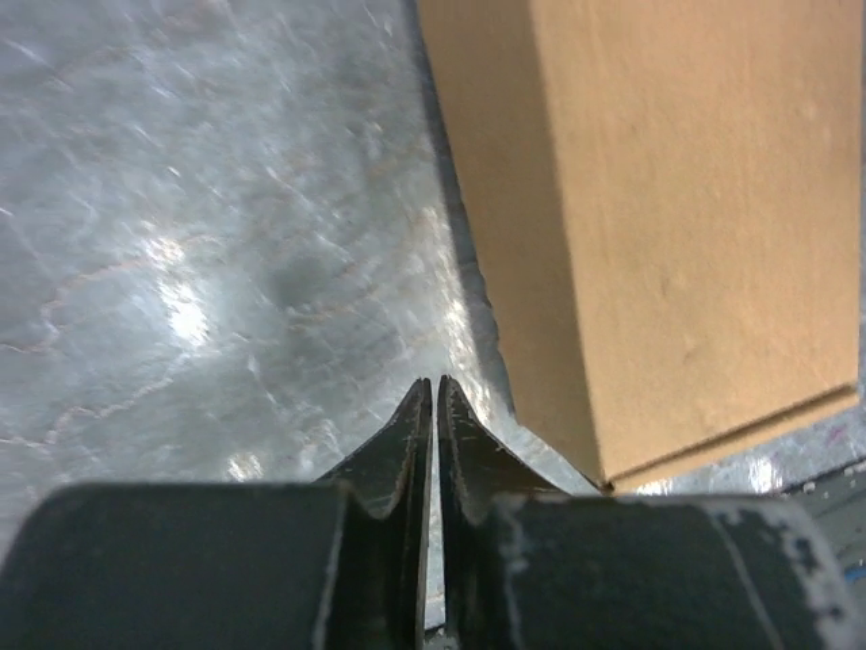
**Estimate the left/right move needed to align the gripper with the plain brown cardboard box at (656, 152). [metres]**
right by 0.05

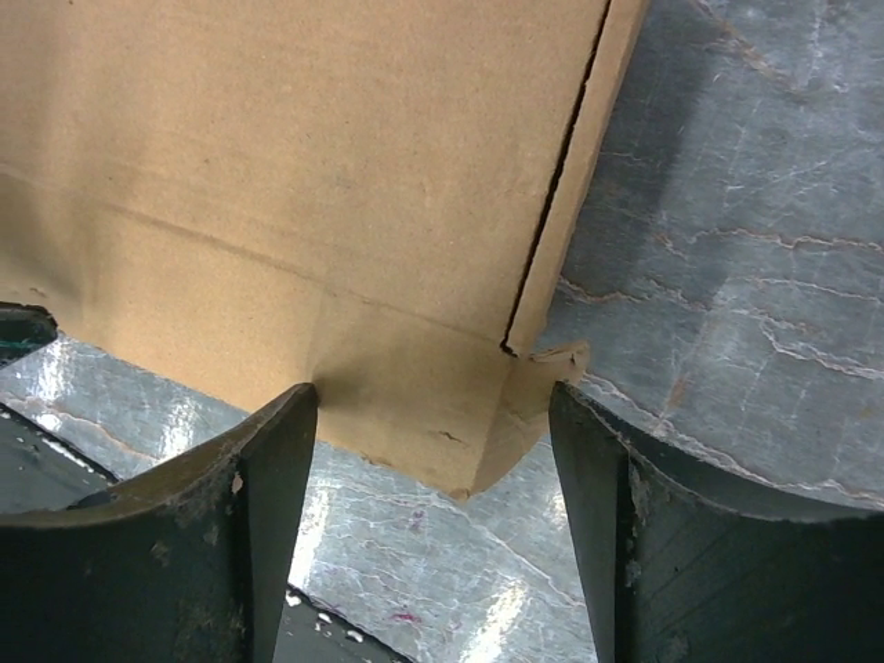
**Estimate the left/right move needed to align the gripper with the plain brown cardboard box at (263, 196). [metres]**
left by 0.04

